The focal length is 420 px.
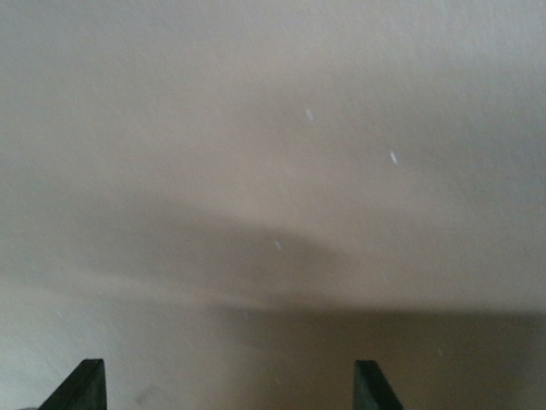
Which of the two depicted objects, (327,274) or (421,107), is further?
(327,274)

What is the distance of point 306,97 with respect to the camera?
0.15 meters

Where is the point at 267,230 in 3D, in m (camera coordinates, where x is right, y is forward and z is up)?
(-0.002, 0.176, -0.011)

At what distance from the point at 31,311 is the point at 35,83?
11.6 cm

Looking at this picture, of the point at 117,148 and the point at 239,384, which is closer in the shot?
the point at 117,148

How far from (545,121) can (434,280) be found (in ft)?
0.24

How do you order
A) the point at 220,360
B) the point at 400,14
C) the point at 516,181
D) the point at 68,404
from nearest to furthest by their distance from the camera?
the point at 68,404
the point at 400,14
the point at 516,181
the point at 220,360

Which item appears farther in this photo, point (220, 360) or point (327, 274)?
point (220, 360)

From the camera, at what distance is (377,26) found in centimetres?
14.2

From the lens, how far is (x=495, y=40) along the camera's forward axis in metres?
0.14

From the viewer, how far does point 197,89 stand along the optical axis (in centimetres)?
15.4

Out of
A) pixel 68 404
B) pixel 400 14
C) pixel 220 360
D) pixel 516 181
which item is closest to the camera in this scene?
pixel 68 404

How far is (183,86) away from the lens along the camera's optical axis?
0.15 m

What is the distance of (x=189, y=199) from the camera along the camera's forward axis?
17.3cm

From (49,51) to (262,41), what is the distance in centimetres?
7.8

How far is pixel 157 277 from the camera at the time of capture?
7.51 inches

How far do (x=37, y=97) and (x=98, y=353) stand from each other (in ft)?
0.43

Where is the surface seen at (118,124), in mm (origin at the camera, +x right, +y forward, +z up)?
(-60, 161, 31)

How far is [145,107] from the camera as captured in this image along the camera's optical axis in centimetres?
15.8

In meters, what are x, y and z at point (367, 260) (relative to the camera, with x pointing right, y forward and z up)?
(0.040, 0.179, -0.023)

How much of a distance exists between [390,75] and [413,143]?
0.03 m

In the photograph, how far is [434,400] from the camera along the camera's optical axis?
211 millimetres

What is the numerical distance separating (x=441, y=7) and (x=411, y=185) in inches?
2.41
